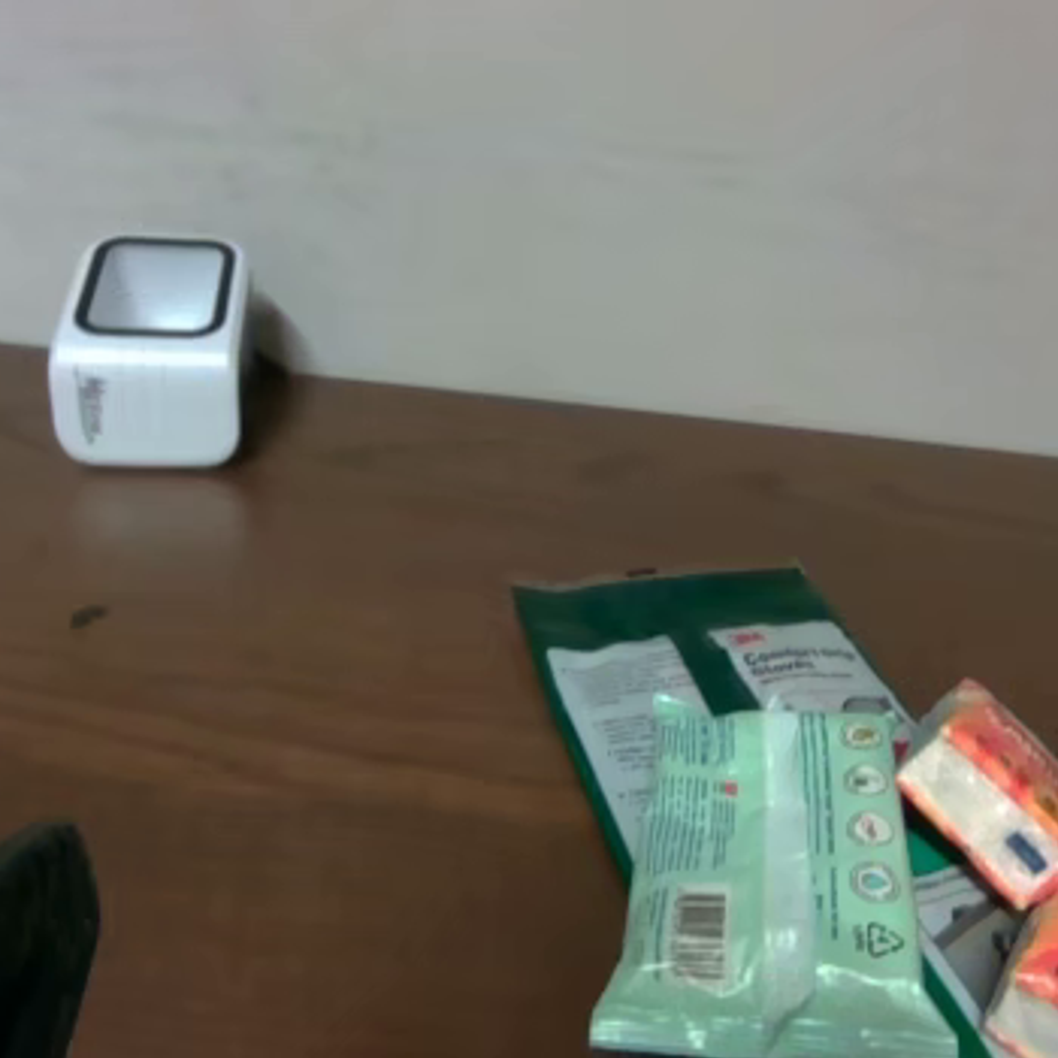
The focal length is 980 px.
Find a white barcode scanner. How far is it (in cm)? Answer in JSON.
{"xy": [146, 349], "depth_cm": 47.0}
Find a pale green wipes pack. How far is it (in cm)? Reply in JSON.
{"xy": [772, 956], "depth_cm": 24.3}
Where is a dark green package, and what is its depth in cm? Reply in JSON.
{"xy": [723, 639], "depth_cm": 39.7}
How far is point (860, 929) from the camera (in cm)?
24.4
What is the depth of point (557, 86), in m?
0.529
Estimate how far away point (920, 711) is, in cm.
38.7
